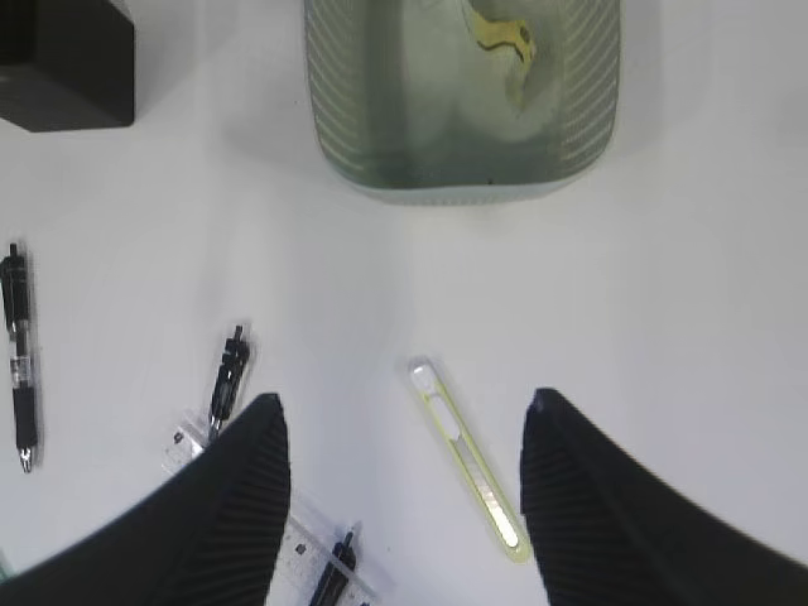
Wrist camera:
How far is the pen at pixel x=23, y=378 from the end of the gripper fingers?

36.4 centimeters

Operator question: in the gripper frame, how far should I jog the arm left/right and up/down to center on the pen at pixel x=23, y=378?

left: 23.3 centimeters / down: 14.6 centimeters

